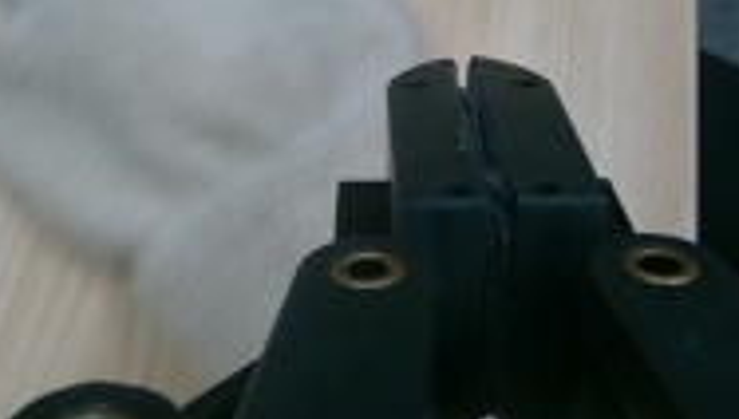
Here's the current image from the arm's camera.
is pixel (x=84, y=191) further away than 35 centimeters from cam
Answer in JSON.
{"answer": false}
Pixel (x=650, y=377) is how far from pixel (x=84, y=191) (centimeters)? Answer in JSON.
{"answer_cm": 12.5}
Give the depth of pixel (x=250, y=266) relative to the camera. Give it in centimeters. Answer in JSON.
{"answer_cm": 15.9}
is pixel (x=298, y=140) more distant from the lens than pixel (x=721, y=298)
Answer in JSON.
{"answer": true}
I'd like to know which is nearer the camera: pixel (x=650, y=377) or pixel (x=211, y=199). Answer in JSON.
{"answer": "pixel (x=650, y=377)"}
Find the depth of pixel (x=270, y=92). Give it in centimeters. Answer in JSON.
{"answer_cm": 16.1}
Could you tell me how far apart pixel (x=721, y=298) and pixel (x=211, y=199) really are (centimeters)? Answer in JSON.
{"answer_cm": 10.6}
Not the pixel distance, the real one: how far is pixel (x=270, y=92) from pixel (x=250, y=266) (centimeters)? Answer in JSON.
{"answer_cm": 3.3}
